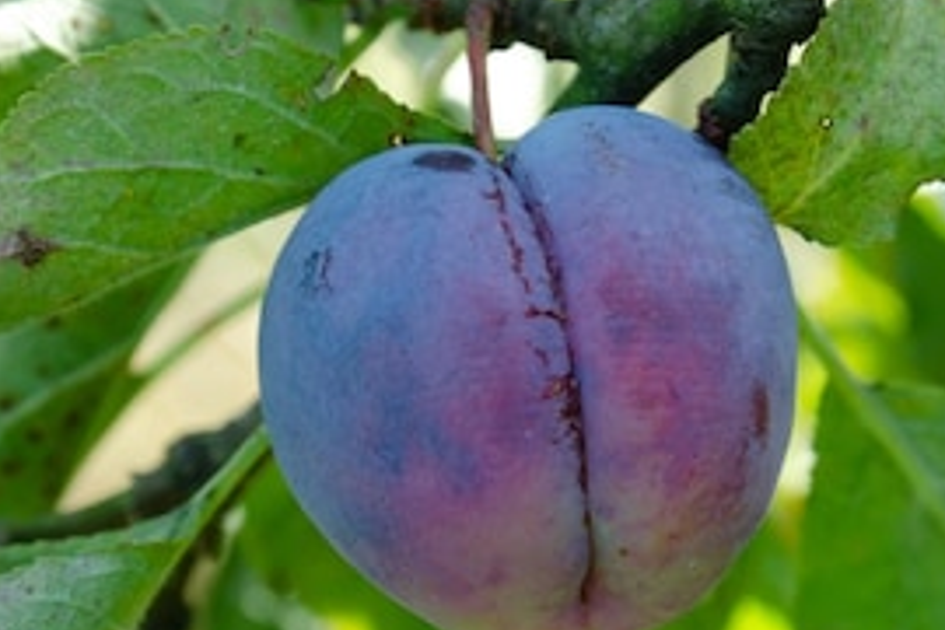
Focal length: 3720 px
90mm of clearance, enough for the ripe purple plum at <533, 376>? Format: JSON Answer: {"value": true}
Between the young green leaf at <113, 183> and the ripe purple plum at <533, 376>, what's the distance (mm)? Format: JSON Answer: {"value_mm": 43}
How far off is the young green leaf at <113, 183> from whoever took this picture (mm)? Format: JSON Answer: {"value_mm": 312}
